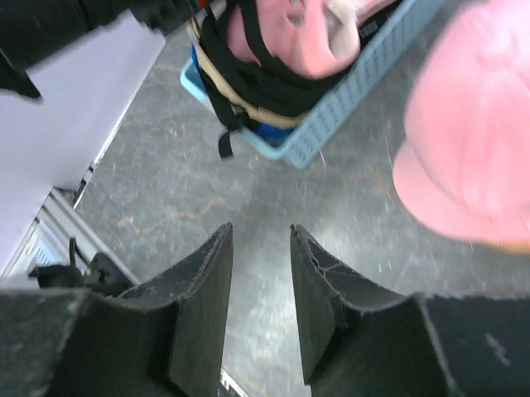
Could a small rightward step, from the camera's view, help line the gripper up with the pink hat near x=462, y=163? yes
To put the light blue basket near x=409, y=20 at the image centre by sliding the object itself, should it move right or left? left
